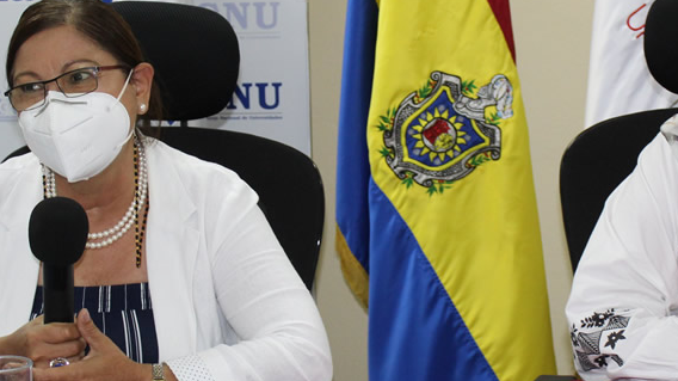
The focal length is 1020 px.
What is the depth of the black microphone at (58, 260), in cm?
138.5
